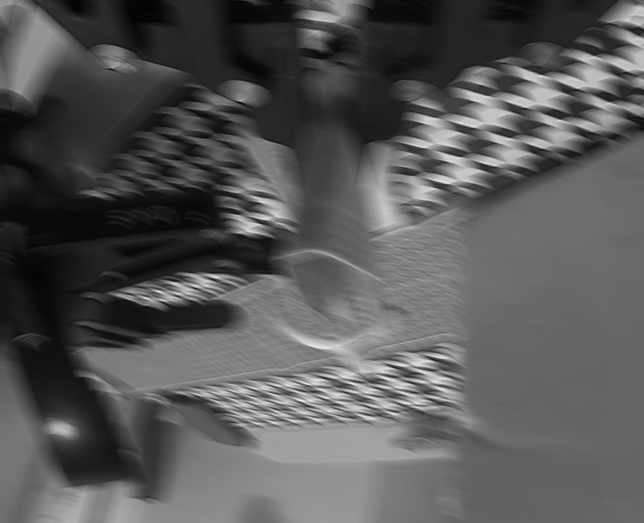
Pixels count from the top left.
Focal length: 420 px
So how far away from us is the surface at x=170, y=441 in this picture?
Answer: 87.4 inches
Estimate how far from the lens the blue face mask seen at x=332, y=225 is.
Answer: 3.1 inches
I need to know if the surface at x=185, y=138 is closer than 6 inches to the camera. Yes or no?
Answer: No
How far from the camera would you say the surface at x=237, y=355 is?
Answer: 14.9 inches
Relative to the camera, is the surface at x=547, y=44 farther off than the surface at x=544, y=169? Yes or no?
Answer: No
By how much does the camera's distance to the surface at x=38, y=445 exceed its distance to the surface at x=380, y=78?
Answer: 65.5 inches
